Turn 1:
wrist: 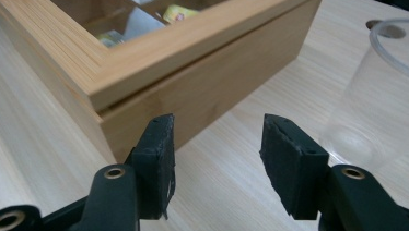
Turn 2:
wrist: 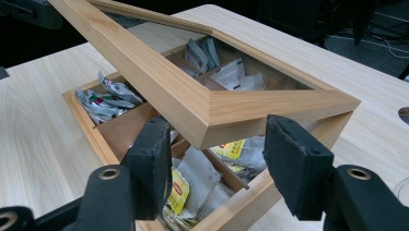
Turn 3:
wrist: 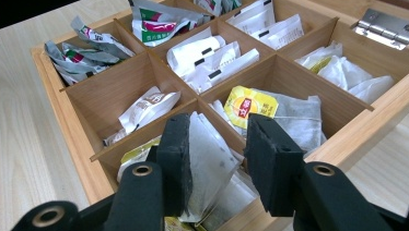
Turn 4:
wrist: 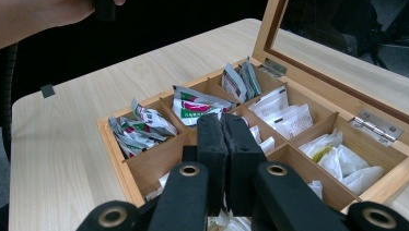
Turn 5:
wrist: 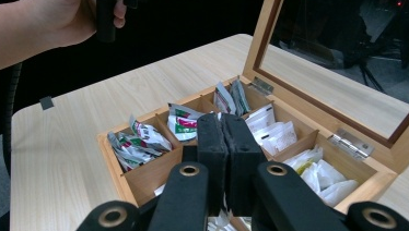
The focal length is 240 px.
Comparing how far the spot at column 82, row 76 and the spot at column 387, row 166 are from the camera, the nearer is the spot at column 387, row 166.
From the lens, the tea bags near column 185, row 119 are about 12 inches away.
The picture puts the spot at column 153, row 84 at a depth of 20 inches.
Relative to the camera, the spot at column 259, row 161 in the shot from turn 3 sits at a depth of 3 inches.
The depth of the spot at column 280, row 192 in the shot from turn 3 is 3 inches.
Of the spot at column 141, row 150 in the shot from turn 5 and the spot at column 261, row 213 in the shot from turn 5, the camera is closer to the spot at column 261, row 213 in the shot from turn 5.
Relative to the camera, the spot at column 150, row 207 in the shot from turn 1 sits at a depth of 3 inches.
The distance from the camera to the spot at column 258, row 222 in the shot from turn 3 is 4 inches.
